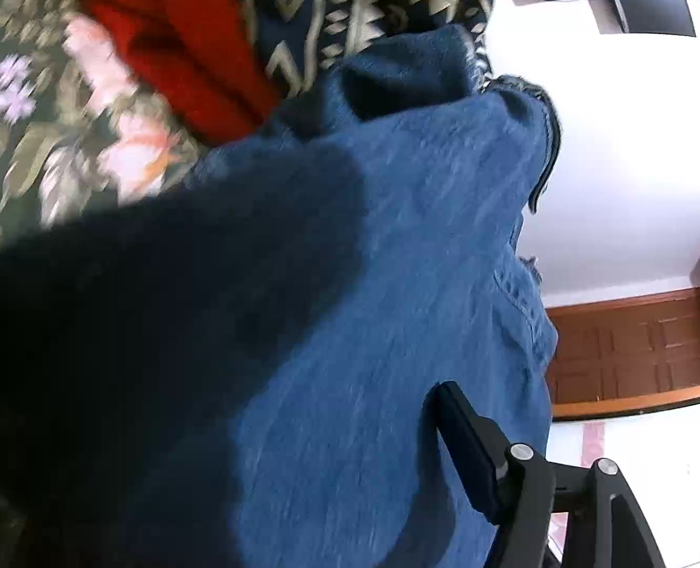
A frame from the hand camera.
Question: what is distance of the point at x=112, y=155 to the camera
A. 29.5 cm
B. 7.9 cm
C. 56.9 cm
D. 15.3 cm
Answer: B

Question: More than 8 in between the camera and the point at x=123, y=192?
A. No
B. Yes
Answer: A

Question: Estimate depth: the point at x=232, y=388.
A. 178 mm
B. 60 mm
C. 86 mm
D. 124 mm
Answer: B

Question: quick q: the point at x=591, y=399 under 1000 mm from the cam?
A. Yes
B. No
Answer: B

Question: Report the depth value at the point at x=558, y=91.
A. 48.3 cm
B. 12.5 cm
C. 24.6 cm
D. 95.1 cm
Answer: D

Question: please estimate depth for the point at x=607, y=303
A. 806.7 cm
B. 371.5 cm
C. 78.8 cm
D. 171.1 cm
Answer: D

